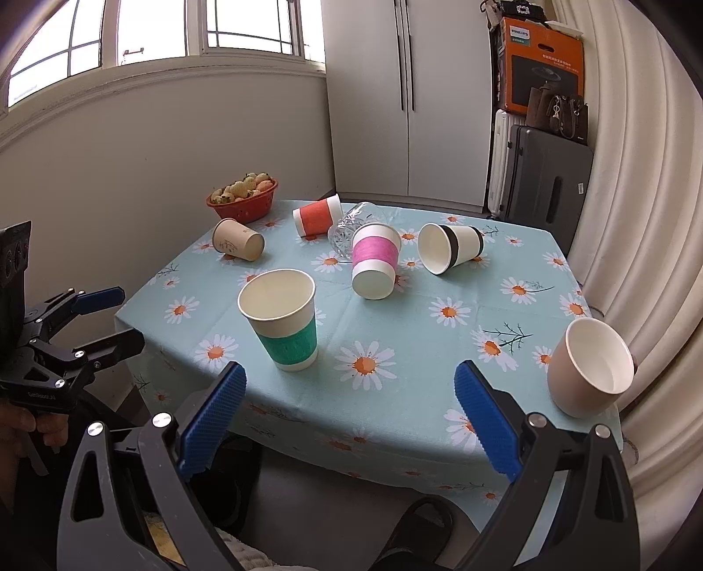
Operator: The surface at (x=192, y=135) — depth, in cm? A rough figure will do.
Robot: 70 centimeters from the camera.
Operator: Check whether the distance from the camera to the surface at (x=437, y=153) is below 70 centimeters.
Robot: No
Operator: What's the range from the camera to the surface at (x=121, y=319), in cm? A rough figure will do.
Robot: About 37 centimeters.
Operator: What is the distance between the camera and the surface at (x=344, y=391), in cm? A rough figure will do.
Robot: Approximately 26 centimeters.
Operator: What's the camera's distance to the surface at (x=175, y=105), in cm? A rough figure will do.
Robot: About 58 centimeters.
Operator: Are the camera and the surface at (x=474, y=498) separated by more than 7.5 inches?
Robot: Yes
